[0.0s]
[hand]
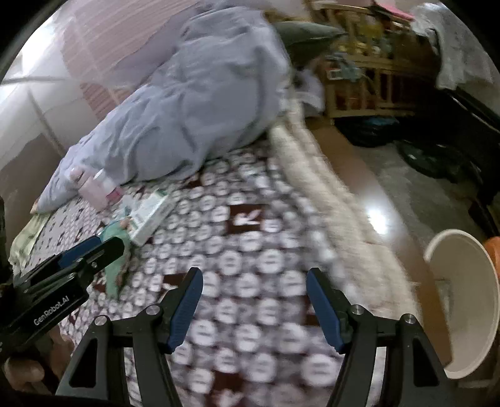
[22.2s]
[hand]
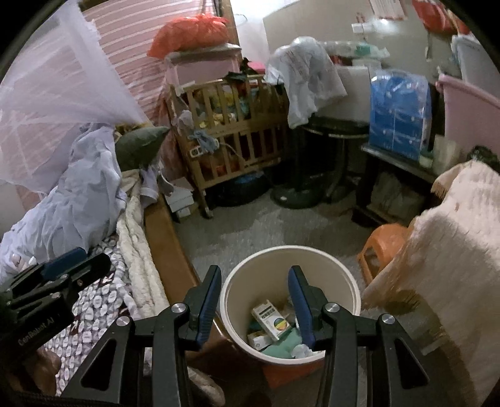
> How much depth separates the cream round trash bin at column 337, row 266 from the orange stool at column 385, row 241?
Around 222 mm deeper.
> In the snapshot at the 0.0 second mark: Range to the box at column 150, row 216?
About 295 mm.
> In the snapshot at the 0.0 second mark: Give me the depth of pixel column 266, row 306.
Roughly 173 mm.
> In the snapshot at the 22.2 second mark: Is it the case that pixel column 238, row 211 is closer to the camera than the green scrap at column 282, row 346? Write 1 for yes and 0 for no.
0
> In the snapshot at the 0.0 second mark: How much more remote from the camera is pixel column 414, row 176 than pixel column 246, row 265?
I'd say 496 mm.
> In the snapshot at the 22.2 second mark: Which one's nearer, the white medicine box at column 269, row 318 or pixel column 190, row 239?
The white medicine box at column 269, row 318, I think.
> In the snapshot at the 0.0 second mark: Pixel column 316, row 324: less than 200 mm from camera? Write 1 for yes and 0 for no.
1
